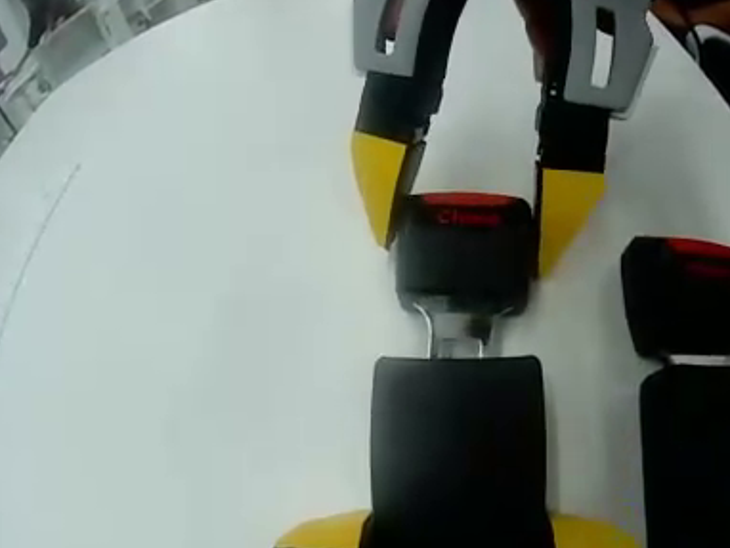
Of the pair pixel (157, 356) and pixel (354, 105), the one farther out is pixel (354, 105).
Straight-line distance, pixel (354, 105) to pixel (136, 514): 245 mm.
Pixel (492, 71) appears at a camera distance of 234 mm.
